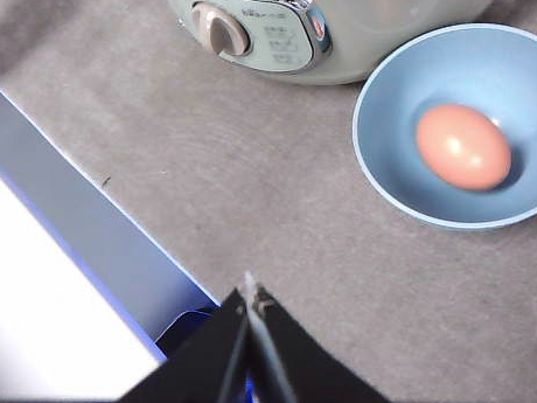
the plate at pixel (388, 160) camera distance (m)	0.32
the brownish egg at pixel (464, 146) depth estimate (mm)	298
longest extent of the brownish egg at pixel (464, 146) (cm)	6
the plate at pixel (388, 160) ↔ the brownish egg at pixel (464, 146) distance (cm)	4
